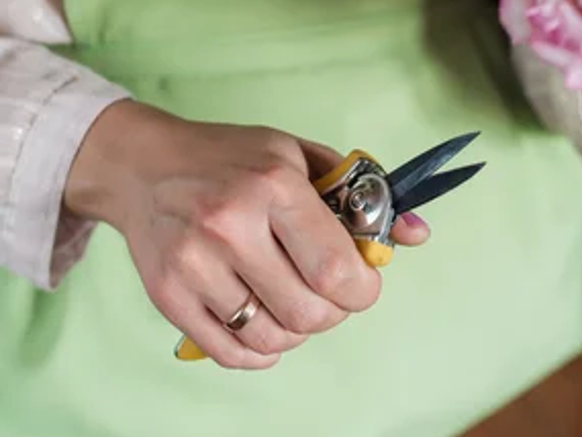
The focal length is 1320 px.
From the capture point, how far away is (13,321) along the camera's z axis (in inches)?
29.7

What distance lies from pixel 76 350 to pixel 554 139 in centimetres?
32

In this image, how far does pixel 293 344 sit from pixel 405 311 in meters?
0.21

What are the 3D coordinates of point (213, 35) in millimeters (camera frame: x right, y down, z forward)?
(-42, -100, 724)

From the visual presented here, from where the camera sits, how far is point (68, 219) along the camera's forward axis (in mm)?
670

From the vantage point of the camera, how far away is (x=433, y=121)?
2.54 ft

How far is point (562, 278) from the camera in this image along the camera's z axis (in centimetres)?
84

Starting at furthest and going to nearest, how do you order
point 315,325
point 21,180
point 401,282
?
point 401,282
point 21,180
point 315,325

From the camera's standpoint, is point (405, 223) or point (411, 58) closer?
point (405, 223)

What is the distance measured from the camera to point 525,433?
2.27ft

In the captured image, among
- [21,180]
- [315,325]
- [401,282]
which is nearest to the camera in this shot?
[315,325]

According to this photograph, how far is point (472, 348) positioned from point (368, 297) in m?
0.28

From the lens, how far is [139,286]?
2.42ft

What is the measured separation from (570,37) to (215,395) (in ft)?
1.05

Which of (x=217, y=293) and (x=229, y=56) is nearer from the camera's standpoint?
(x=217, y=293)

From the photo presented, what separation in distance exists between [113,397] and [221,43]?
20 centimetres

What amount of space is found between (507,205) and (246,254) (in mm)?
301

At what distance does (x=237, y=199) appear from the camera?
54 cm

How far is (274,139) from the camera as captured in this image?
0.56 m

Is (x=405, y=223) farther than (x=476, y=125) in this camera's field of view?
No

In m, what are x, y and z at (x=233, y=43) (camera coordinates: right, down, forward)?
(-0.03, -0.10, 0.72)

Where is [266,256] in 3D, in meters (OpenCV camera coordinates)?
(-0.01, 0.02, 0.54)

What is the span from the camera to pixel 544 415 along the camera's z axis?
701mm
